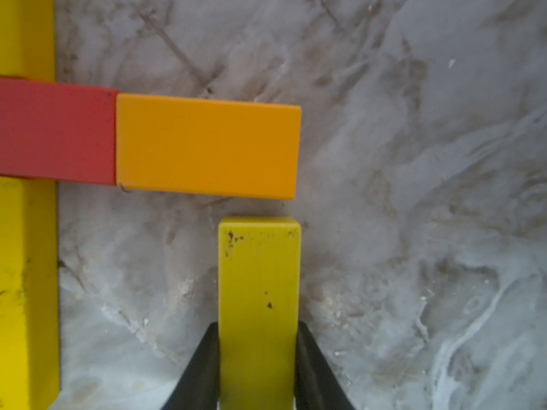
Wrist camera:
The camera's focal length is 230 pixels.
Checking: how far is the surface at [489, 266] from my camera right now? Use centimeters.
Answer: around 10.2 centimeters
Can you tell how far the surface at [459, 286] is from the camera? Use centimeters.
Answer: around 10.2 centimeters
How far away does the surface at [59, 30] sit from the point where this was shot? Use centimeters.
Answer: around 8.0 centimeters
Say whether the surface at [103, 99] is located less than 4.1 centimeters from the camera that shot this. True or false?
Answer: false
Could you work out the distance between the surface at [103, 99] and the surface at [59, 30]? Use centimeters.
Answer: around 3.9 centimeters
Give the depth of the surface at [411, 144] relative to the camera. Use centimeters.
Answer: around 9.4 centimeters
